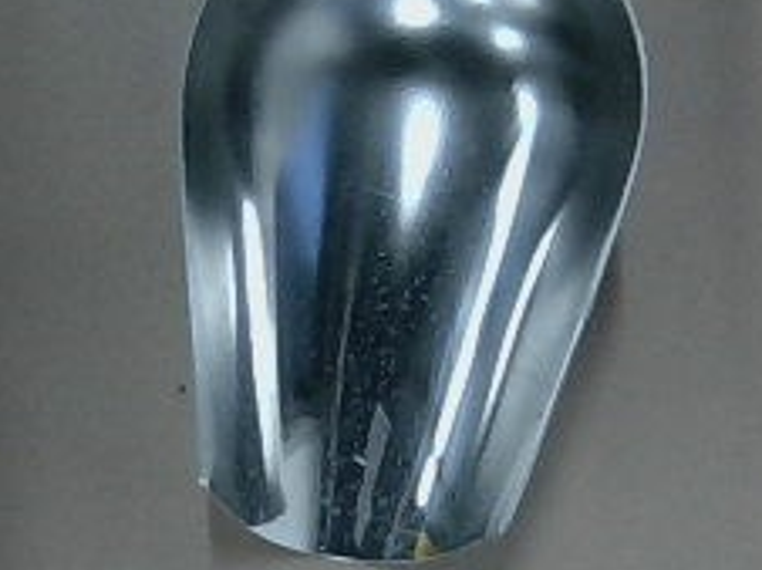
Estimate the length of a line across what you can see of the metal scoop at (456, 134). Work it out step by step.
Actual size ≈ 9.7 cm
Edge pixels: (183, 134), (638, 134)
Size in the image = 638 - 183 = 455 px
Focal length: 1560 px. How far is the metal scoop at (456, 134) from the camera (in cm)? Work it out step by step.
Depth = focal length × actual size / size in the image = 1560 × 9.7 / 455 = 33.3 cm
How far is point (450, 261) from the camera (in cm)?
33.9
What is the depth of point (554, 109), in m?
0.330
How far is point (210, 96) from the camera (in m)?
0.330
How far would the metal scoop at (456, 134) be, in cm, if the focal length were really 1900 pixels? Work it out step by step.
Depth = focal length × actual size / size in the image = 1900 × 9.7 / 455 = 40.5 cm
